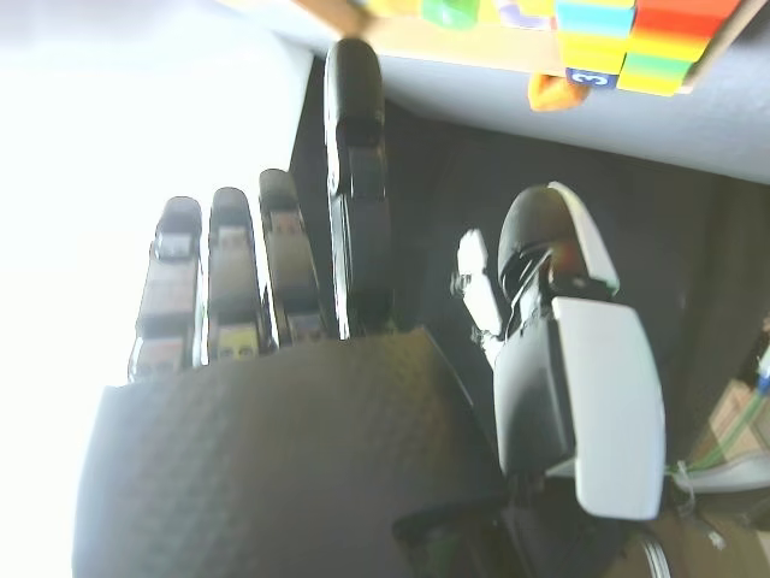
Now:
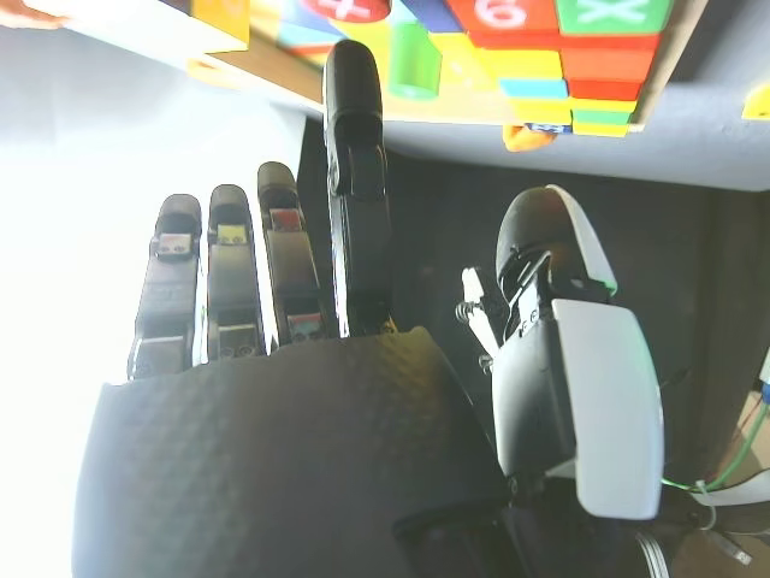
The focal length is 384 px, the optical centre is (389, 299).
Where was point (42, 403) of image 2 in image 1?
[12, 339]
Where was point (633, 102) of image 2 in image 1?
[701, 49]
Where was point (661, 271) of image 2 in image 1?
[660, 258]
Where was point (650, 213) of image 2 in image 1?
[658, 197]
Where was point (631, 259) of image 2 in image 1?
[632, 243]
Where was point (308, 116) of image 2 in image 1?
[316, 53]
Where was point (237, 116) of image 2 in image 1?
[239, 43]
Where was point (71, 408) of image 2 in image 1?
[43, 347]
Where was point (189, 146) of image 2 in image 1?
[183, 71]
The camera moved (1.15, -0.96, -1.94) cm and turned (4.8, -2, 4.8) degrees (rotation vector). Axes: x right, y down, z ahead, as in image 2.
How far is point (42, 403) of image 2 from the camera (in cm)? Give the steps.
Same point in image 1: (12, 339)
Lens distortion: too large to triangulate
Estimated depth ≈ 38.7 cm
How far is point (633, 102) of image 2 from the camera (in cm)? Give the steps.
Same point in image 1: (701, 49)
Lens distortion: too large to triangulate
Estimated depth ≈ 17.4 cm
